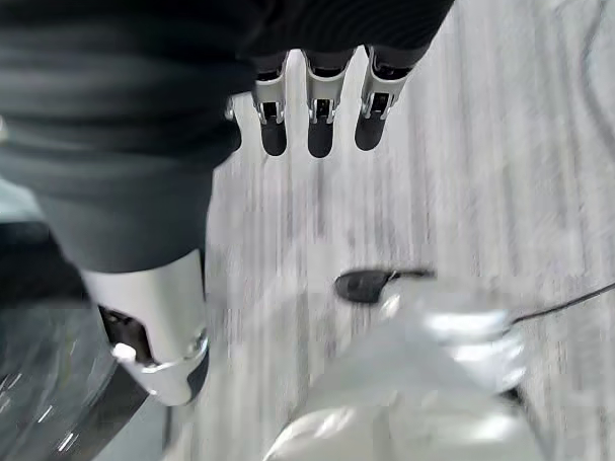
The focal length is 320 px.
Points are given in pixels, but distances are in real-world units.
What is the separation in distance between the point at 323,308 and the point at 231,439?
1.027ft

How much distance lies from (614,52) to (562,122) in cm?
15.5

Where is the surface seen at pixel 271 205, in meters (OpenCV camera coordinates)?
(-0.076, -0.052, 0.662)

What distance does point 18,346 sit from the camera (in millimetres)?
407

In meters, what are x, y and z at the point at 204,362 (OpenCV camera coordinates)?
(-0.028, 0.036, 0.085)

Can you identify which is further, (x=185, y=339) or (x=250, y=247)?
(x=250, y=247)

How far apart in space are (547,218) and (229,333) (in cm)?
60.9

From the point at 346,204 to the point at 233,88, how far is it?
22.48 inches

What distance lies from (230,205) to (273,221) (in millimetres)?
107

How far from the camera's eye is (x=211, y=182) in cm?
6.9

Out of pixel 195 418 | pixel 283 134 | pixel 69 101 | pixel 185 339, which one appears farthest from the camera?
pixel 195 418

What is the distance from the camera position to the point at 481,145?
0.591m

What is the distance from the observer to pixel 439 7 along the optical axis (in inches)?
3.09

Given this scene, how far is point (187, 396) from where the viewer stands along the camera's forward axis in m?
0.085

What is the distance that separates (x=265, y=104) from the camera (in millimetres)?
152

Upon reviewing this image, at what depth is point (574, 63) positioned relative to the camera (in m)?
0.585

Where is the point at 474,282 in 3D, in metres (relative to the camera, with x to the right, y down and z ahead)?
(0.285, 0.089, 0.559)

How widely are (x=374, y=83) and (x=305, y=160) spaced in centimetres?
52.3

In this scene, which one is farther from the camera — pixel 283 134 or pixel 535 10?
pixel 535 10

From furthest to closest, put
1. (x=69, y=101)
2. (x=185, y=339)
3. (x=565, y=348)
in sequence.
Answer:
(x=565, y=348) > (x=185, y=339) > (x=69, y=101)

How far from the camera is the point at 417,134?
2.024 ft

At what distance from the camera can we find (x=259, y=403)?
1.963ft

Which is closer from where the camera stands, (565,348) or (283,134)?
(283,134)
